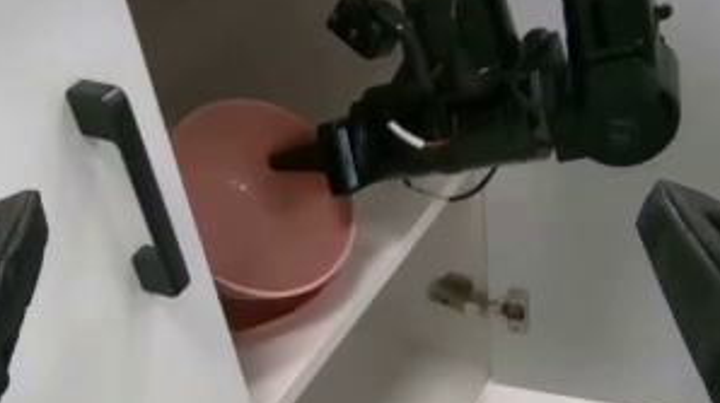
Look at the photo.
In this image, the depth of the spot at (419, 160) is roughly 52.3 centimetres.
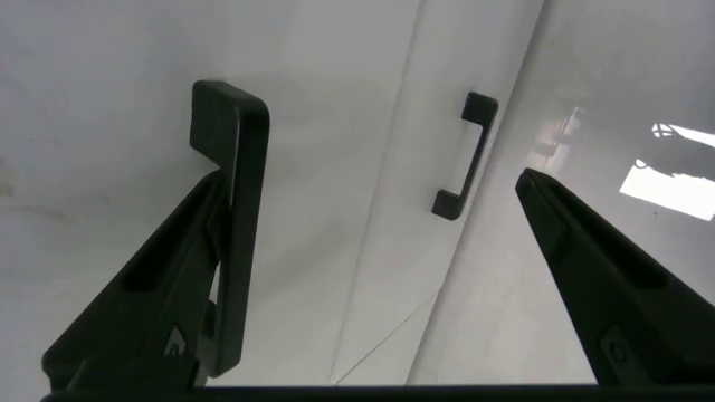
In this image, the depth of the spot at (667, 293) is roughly 8.1 centimetres.
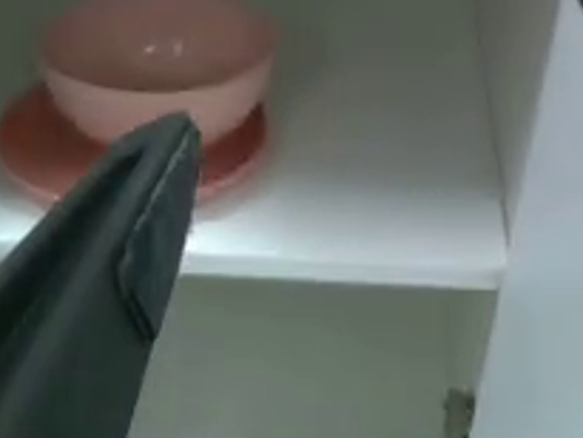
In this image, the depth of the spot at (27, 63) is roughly 68.3 centimetres.
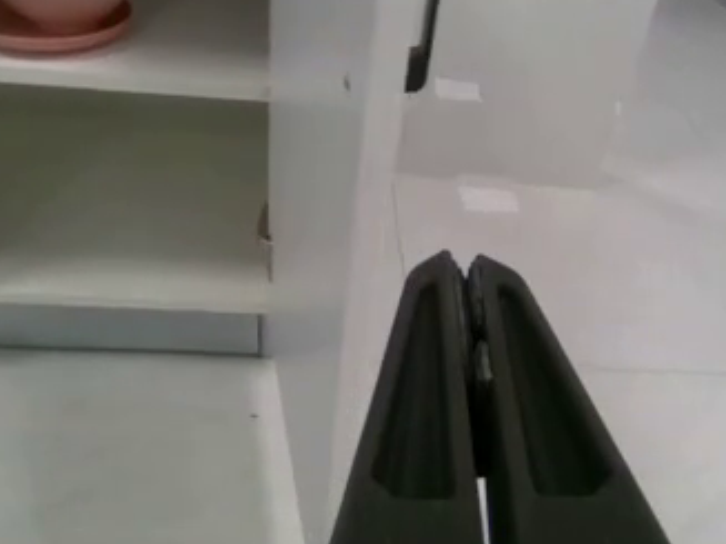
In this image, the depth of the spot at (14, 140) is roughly 109.0 centimetres.
